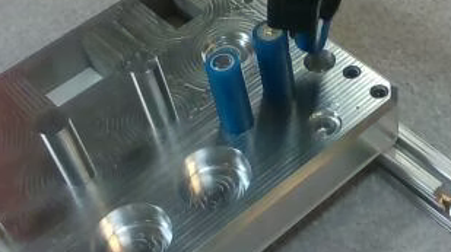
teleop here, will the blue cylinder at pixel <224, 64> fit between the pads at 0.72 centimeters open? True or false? false
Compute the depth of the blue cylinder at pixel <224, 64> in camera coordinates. 0.450 meters
